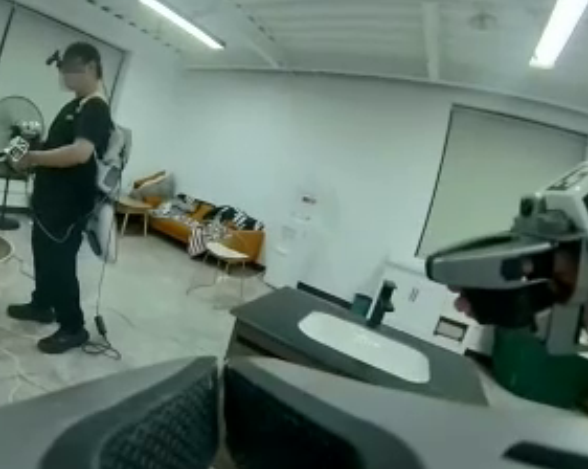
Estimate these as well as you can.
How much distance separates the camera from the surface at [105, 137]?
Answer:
It's 4.3 feet away.
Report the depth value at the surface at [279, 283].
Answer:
Around 12.4 feet.
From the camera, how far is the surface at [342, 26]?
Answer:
It's about 9.5 feet away.
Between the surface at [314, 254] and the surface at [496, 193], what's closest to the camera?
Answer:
Closer: the surface at [496, 193]
